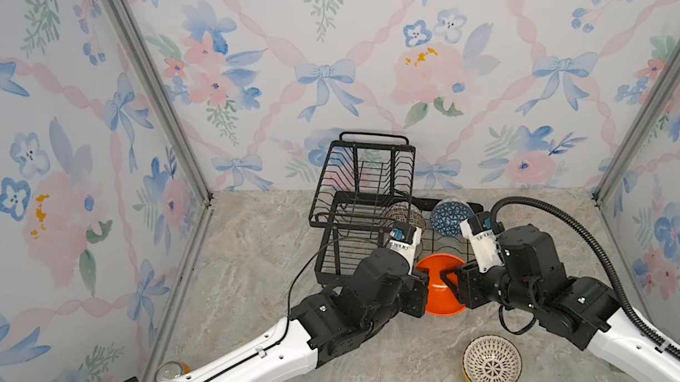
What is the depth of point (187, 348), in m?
0.93
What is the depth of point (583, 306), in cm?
51.3
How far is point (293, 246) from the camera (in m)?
1.11
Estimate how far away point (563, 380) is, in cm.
88.7
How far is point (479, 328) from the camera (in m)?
0.96
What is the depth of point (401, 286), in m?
0.55
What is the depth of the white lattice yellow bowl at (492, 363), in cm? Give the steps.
Endpoints: (461, 363), (523, 363)
Physical span ≈ 12.4 cm
Span in pixels = 523 - 461 = 62 px
Focal length ≈ 410 px
Distance = focal length * physical span / span in pixels = 410 * 12.4 / 62 = 82.0 cm
